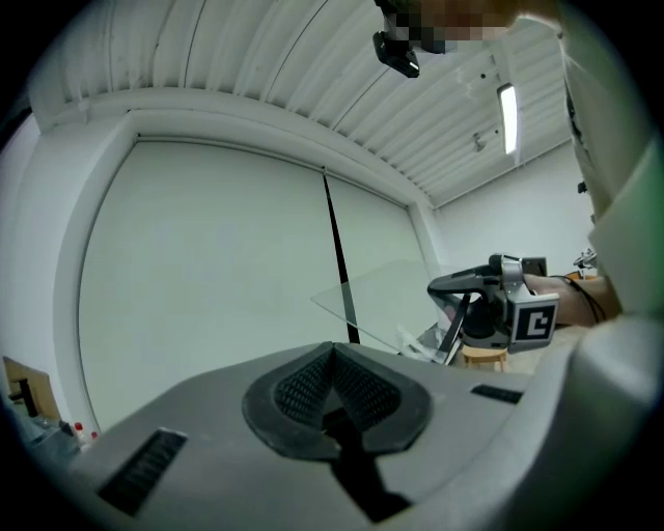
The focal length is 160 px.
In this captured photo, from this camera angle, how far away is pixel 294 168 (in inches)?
52.68

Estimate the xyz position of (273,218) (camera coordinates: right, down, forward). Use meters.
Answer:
(-0.430, -0.343, 1.072)

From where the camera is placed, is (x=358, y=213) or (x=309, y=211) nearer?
(x=309, y=211)

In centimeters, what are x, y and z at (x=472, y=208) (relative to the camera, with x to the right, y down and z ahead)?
(283.5, -114.6, 244.6)

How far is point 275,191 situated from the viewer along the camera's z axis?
3.759 ft

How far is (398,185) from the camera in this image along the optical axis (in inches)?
83.74

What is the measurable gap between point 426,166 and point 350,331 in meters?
2.688

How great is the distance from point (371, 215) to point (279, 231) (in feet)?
3.886

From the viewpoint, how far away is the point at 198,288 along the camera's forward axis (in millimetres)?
680

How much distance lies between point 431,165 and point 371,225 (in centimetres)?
164.9

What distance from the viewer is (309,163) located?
1430 mm

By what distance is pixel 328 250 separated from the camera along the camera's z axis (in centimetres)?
128.5

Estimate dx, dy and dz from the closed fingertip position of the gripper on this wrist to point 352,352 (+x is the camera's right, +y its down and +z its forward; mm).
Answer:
(5, 3, -16)

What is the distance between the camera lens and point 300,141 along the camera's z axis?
119.8cm

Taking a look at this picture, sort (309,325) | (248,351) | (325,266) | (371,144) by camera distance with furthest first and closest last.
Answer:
(371,144), (325,266), (309,325), (248,351)

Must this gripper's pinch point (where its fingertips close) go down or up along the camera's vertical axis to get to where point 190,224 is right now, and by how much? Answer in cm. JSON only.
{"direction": "up", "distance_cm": 29.5}

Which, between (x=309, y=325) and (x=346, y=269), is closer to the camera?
(x=309, y=325)

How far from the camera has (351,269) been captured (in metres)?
1.354

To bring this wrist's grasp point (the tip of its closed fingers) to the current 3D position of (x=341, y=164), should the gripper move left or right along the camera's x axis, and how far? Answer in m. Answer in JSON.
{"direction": "right", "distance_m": 0.093}

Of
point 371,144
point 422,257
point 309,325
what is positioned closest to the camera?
point 309,325

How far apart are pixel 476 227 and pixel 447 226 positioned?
0.598m

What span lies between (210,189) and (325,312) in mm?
1186

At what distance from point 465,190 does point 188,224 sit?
4119 mm

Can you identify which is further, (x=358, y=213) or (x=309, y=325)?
(x=358, y=213)

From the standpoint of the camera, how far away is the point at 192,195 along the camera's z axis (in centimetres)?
75.7

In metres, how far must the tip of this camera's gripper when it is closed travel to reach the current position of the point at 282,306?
0.909

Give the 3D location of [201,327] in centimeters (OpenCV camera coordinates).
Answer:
(-67.2, 31.9, 63.6)
